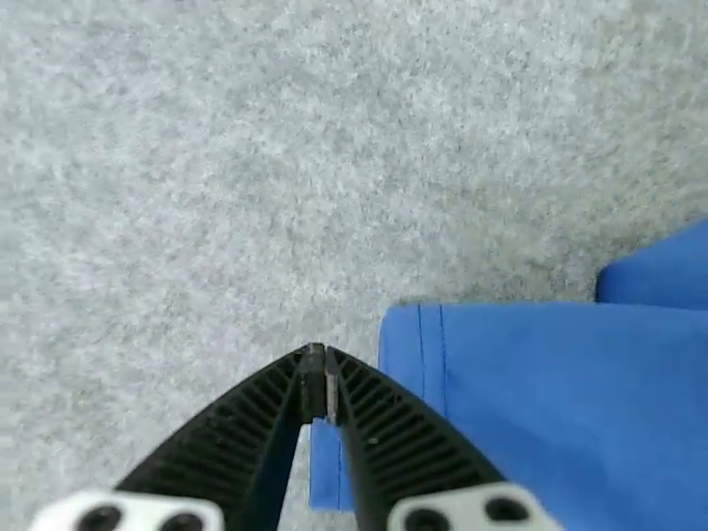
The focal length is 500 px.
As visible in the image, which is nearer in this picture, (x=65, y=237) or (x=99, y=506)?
(x=99, y=506)

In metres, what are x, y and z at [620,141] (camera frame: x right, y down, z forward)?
(0.086, -0.037, 0.156)

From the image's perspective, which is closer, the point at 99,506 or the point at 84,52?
the point at 99,506

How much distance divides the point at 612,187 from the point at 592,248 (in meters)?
0.020

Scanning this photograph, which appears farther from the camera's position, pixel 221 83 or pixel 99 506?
pixel 221 83

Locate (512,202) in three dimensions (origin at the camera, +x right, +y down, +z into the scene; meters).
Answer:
(0.055, -0.018, 0.163)

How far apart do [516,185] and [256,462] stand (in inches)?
4.68

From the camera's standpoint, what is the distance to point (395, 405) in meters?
0.102

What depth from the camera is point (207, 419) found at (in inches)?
3.75

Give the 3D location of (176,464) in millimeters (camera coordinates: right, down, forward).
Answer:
(-28, 34, 84)

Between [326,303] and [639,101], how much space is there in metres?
0.117

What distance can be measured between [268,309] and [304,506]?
7.7 centimetres

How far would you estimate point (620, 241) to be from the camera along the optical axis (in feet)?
0.532

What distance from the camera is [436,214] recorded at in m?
0.166

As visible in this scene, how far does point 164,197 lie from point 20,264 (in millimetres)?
58

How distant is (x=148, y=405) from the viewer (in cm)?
18.6

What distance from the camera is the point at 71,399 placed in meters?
0.187

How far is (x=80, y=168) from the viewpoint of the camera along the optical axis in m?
0.170

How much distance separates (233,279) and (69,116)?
75 millimetres

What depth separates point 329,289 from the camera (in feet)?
0.568

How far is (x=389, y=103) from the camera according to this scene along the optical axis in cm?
16.0
